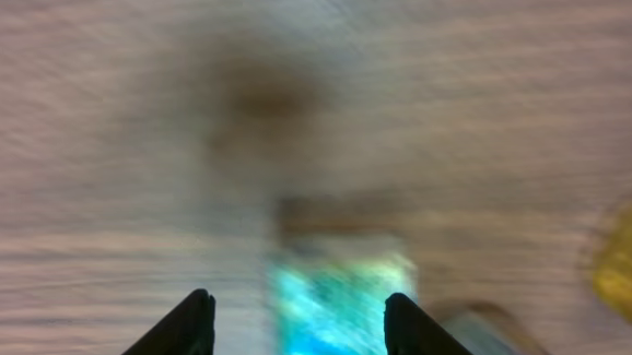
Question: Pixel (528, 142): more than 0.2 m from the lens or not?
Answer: no

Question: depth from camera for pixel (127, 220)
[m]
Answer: 0.141 m

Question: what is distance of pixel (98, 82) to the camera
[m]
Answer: 0.126 m

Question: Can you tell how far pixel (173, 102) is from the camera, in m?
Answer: 0.131 m

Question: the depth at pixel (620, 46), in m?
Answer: 0.142 m

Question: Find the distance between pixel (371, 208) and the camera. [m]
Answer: 0.150 m

